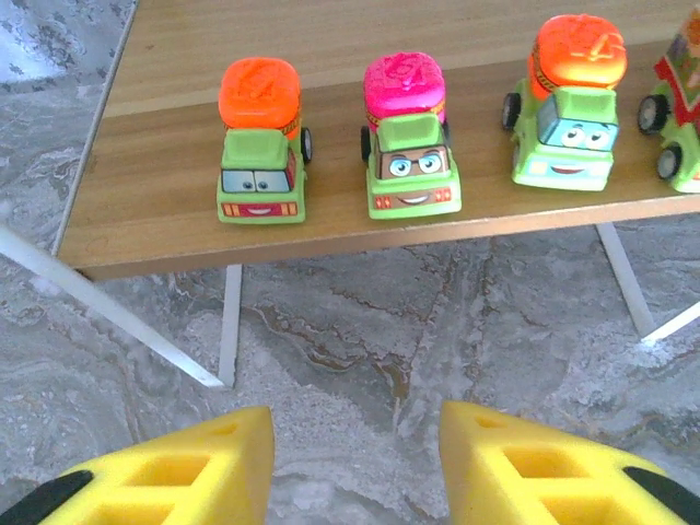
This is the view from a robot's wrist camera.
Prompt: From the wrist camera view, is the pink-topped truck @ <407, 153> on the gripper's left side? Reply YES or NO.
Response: NO

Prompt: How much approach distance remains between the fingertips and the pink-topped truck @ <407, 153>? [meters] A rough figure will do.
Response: Something like 0.06 meters.

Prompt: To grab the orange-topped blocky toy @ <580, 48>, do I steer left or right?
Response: It's right for the orange-topped blocky toy @ <580, 48>.

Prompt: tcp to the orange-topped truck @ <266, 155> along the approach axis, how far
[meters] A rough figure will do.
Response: About 0.07 meters, forward only.

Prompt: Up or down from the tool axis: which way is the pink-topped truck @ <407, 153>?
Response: Shift up.

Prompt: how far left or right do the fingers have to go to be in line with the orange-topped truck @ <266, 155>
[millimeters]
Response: Maybe 27 millimeters left.

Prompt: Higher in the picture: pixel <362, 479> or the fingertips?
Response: In the picture, the fingertips appear higher than pixel <362, 479>.

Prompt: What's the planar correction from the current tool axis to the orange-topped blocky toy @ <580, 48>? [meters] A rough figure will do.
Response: You'd move 0.07 meters right and 0.08 meters up.

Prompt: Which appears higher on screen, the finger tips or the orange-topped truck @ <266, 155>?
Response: In the photo, the orange-topped truck @ <266, 155> appears higher than the finger tips.

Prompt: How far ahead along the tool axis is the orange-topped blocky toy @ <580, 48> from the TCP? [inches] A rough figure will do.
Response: Looks like 3 inches.

